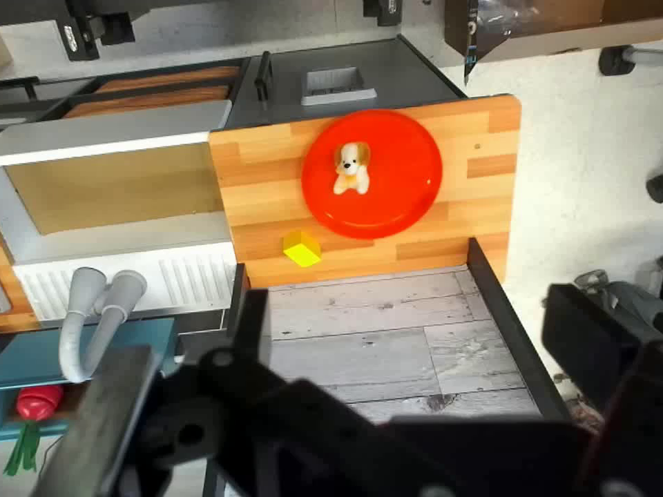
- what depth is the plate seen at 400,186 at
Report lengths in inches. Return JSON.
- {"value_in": 26.0}
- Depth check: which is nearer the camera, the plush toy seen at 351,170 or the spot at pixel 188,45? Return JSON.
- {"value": "plush toy seen at 351,170"}
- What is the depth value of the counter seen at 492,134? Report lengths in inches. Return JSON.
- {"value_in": 24.8}
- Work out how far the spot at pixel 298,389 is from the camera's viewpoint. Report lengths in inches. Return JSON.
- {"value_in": 3.8}
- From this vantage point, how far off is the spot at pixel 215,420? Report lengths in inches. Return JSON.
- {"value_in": 4.4}
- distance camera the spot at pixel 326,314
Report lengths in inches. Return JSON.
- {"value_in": 27.7}
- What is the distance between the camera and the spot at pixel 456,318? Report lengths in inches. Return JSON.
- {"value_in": 25.8}
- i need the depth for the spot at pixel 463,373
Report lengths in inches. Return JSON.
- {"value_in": 23.0}
